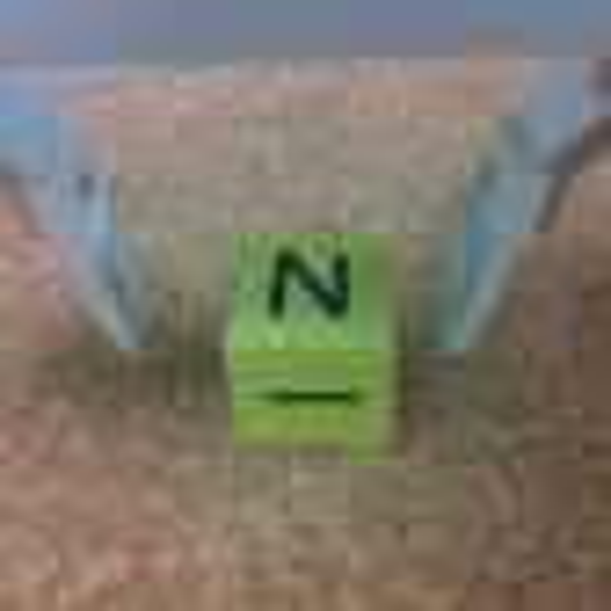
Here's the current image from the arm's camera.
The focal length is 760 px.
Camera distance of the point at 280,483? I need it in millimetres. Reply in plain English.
The distance between the lens and the point at 280,483 is 170 mm.
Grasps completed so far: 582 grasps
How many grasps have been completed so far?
So far, 582 grasps have been completed.
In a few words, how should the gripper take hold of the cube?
Close gently on opposite sides
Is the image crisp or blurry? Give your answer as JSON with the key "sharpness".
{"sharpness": "blurry"}
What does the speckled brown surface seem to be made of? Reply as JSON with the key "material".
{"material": "cork"}
